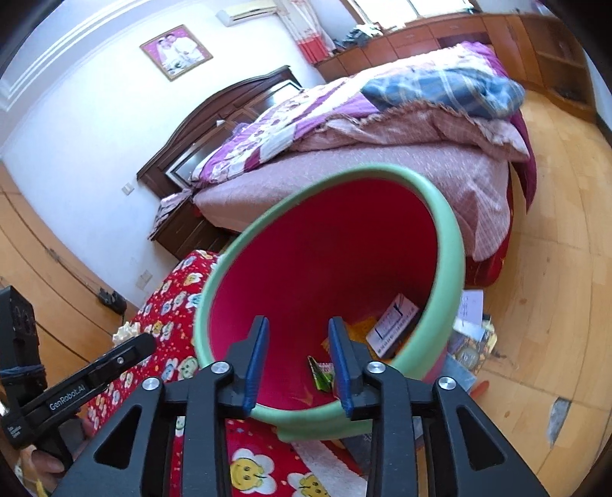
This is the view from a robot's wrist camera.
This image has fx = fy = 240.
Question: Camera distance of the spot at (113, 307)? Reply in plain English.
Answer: The depth of the spot at (113, 307) is 1315 mm.

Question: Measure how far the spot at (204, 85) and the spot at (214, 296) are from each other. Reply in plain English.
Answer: The segment joining the spot at (204, 85) and the spot at (214, 296) has a length of 2474 mm.

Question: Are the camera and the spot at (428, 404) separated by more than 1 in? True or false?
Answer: True.

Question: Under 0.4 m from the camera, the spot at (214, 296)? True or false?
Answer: True.

